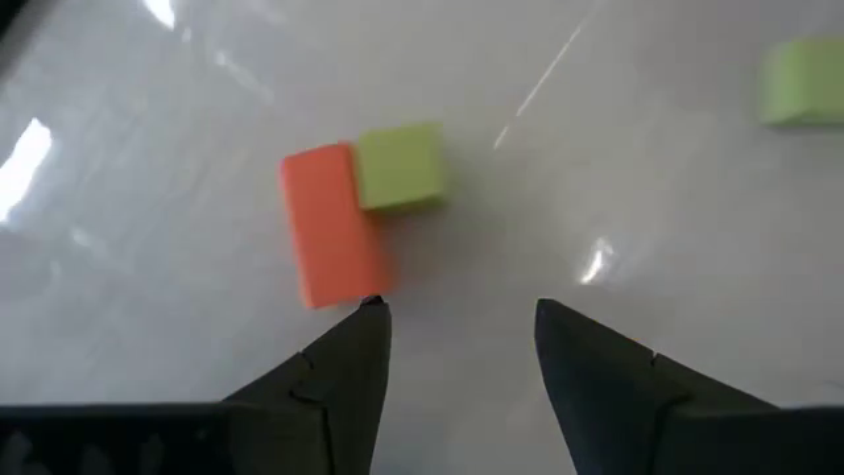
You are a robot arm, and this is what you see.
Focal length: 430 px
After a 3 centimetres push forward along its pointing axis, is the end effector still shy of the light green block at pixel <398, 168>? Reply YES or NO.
YES
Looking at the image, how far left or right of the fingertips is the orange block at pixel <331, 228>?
left 4.5 centimetres
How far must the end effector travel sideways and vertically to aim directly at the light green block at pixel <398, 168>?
left 2.0 centimetres / up 2.7 centimetres
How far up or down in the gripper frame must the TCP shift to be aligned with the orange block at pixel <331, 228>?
up 0.6 centimetres
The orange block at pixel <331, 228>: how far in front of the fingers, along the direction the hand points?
~5.2 centimetres
